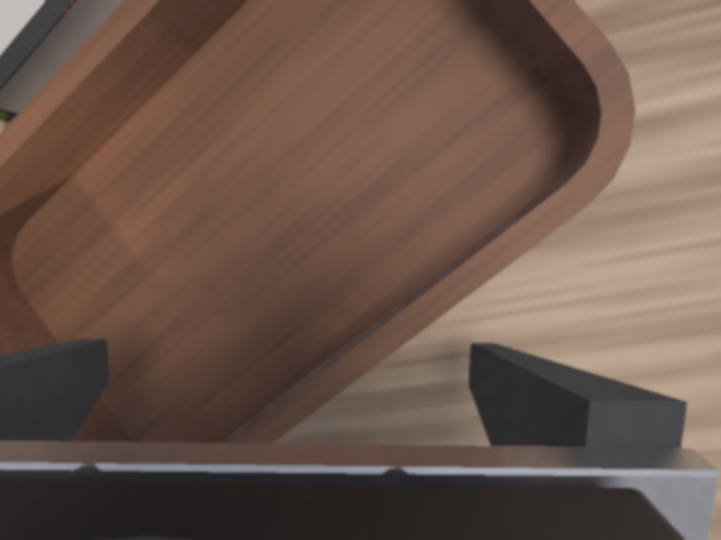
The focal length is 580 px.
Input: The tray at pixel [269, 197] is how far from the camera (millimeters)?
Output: 160 mm
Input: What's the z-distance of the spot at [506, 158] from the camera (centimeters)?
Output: 14.8 cm
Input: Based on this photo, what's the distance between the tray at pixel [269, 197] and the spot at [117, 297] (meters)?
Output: 0.056 m
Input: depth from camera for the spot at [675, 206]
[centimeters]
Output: 14.6 cm
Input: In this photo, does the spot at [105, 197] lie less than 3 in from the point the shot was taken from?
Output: No
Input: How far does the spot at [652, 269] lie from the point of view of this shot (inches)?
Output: 5.8 in
